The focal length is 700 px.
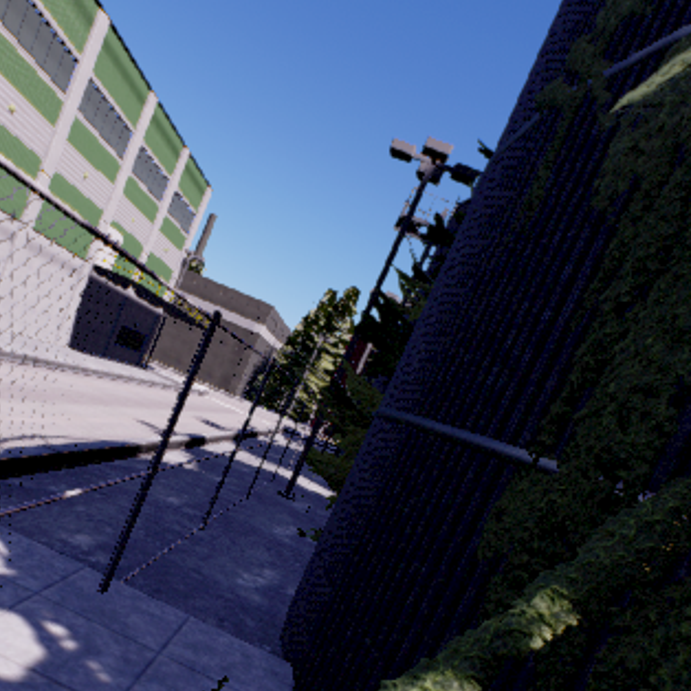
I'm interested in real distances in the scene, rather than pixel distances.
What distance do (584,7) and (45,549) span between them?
7.63 m

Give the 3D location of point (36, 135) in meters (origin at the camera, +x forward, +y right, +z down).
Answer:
(31.39, -13.78, -9.00)

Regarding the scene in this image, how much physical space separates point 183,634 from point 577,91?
5955 millimetres

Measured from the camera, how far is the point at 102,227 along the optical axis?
40.5 m

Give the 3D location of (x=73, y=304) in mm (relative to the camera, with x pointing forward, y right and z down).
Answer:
(40165, -15986, -2193)

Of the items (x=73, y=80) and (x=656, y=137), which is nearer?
(x=656, y=137)

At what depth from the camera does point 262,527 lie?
551 inches

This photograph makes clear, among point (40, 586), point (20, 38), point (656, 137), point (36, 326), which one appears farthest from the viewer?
point (36, 326)

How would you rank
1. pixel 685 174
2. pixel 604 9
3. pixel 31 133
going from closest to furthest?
pixel 685 174, pixel 604 9, pixel 31 133

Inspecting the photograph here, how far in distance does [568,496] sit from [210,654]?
376 cm

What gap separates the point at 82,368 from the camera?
31.1 m

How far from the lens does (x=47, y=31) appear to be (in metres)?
30.1

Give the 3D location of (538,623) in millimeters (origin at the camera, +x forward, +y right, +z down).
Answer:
(3363, 908, 1356)

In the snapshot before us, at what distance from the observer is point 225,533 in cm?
1197

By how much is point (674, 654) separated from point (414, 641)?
198 centimetres

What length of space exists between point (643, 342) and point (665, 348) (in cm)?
19

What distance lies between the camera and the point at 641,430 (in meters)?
4.11

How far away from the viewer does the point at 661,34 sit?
599cm

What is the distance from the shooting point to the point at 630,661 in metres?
3.66

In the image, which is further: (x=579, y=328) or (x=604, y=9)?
(x=604, y=9)

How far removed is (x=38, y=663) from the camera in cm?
463

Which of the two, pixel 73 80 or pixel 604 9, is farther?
pixel 73 80

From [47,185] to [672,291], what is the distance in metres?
33.6
